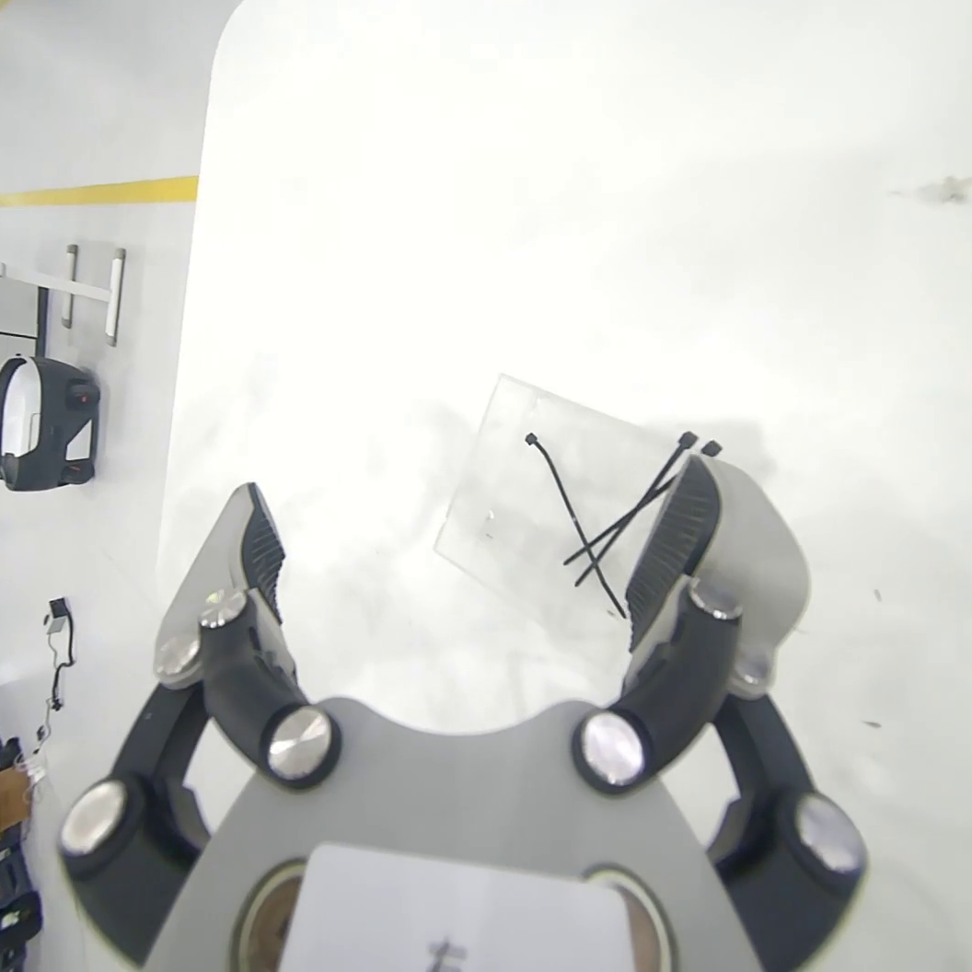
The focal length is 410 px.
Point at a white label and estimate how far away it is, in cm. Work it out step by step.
Position in the image: (446, 906)
Edge pixels: (295, 908), (652, 908)
Apparent span = 652 - 295 = 357 px
Physical span ≈ 3.8 cm
Distance = focal length · physical span / apparent span = 410 · 3.8 / 357 = 4.4 cm
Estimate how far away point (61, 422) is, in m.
2.066
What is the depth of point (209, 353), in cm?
37.4
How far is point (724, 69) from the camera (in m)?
0.169
